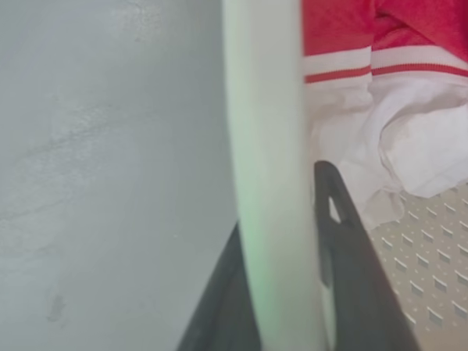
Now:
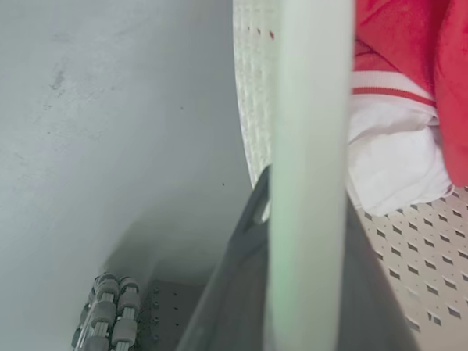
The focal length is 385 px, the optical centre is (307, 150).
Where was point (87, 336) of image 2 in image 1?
out of view
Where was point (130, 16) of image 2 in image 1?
[151, 180]
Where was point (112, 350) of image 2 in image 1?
out of view
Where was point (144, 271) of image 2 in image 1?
out of view
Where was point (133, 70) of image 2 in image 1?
[168, 254]
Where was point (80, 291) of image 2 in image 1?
out of view
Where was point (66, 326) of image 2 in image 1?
out of view
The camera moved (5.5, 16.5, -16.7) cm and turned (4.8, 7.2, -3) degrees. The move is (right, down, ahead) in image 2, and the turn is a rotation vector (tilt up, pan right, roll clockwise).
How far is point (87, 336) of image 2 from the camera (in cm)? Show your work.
In image 1: out of view, so can't triangulate
Depth: about 37.9 cm
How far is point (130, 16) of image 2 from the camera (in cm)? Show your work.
In image 1: (151, 180)
Lens distortion: small
Corrected for the turn = (151, 180) rotated by (-4.8, -7.2, 3) degrees = (87, 206)
Disparity in y = 206 - 16 = 190 px
Pixels from centre = 206 - 150 = 56 px
Depth = (focal length * move down - pixels from centre * move ahead) / disparity = (385 * 16.5 - 56 * (-16.7)) / 190 = (6352.5 - (-935.2)) / 190 = 7287.7 / 190 = 38.4 cm
